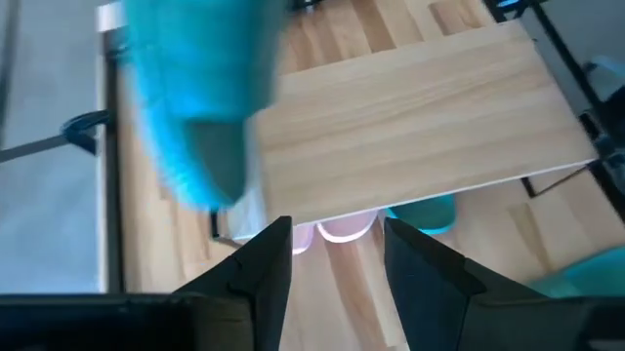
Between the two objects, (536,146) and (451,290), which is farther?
(536,146)

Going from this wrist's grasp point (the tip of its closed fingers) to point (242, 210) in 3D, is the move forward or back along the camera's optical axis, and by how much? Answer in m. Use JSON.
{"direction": "forward", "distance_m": 0.246}

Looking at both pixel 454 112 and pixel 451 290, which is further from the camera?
pixel 454 112

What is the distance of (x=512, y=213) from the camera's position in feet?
1.495

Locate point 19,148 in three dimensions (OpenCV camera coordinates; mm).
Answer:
(-1564, -159, 1653)

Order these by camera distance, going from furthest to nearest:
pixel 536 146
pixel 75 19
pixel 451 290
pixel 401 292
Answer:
pixel 75 19 > pixel 536 146 > pixel 401 292 > pixel 451 290

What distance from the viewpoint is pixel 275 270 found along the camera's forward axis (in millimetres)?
77

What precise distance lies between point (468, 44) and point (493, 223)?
25.0cm

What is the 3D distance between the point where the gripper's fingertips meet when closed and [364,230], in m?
0.364

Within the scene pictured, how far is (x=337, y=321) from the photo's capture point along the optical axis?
0.437m

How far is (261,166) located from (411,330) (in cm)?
30.6

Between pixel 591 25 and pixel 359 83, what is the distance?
1755 millimetres

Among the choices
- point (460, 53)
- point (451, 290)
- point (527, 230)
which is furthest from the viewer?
point (527, 230)

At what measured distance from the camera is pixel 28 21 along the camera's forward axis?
6.435 feet

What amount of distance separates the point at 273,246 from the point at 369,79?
1.156ft

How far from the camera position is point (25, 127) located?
1690 mm

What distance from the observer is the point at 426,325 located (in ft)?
0.244

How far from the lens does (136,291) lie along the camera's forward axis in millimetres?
485

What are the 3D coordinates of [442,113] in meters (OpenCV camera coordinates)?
(0.147, -0.075, 0.363)

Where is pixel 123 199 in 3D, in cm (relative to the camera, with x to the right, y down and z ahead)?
(-33.1, 3.6, 54.3)

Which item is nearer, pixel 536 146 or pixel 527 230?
pixel 536 146

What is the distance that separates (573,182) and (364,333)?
14.75 inches

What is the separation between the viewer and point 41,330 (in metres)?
0.034

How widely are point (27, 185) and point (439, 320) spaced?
6.880 feet

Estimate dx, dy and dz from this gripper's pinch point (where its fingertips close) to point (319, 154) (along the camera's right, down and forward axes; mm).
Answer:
(-5, -47, 258)

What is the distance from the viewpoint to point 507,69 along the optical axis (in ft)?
1.207

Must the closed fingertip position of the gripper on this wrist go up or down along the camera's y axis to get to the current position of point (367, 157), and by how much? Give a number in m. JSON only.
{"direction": "up", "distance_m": 0.043}
